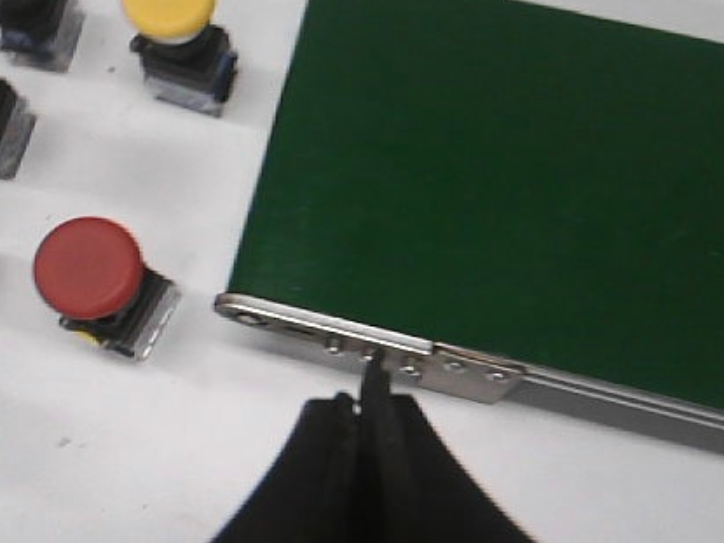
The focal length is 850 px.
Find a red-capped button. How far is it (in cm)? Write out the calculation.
Location: (91, 261)
Edges: (51, 306), (126, 231)
Size in the image = √((126 - 51)² + (306 - 231)²) = 106 px
Actual size ≈ 3.7 cm
Distance from the camera = focal length · actual size / size in the image = 850 · 3.7 / 106 = 29.7 cm
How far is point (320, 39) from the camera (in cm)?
34.5
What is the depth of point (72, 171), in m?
0.396
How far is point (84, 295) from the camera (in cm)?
30.1
